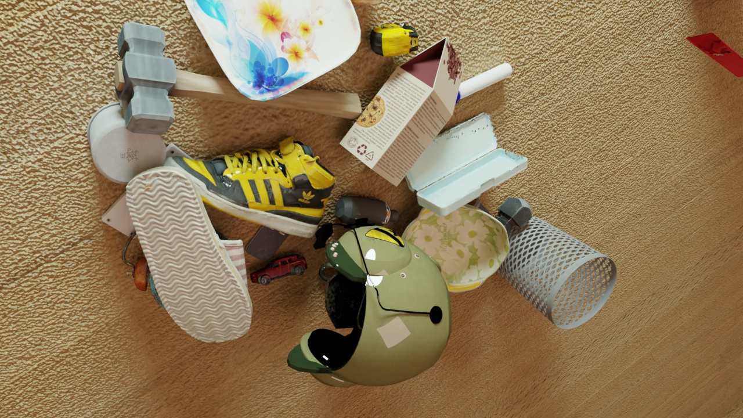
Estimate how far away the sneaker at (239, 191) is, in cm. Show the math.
Opposite edges: (166, 148), (327, 201)
Physical span parallel to the image plane ≈ 22.9 cm
Span in pixels = √((327 - 166)² + (201 - 148)²) = 169 px
Focal length ≈ 530 px
Distance from the camera = focal length · physical span / span in pixels = 530 · 22.9 / 169 = 71.8 cm
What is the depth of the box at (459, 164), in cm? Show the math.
Opposite edges: (419, 204), (509, 151)
Physical span parallel to the image plane ≈ 17.1 cm
Span in pixels = √((509 - 419)² + (204 - 151)²) = 104 px
Distance from the camera = focal length · physical span / span in pixels = 530 · 17.1 / 104 = 87.1 cm
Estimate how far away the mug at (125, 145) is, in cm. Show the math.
Opposite edges: (94, 113), (162, 165)
Physical span parallel to the image plane ≈ 10.1 cm
Span in pixels = √((162 - 94)² + (165 - 113)²) = 86 px
Distance from the camera = focal length · physical span / span in pixels = 530 · 10.1 / 86 = 62.2 cm
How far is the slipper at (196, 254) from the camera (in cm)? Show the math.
Opposite edges: (162, 166), (227, 341)
Physical span parallel to the image plane ≈ 23.6 cm
Span in pixels = √((227 - 162)² + (341 - 166)²) = 187 px
Distance from the camera = focal length · physical span / span in pixels = 530 · 23.6 / 187 = 66.9 cm
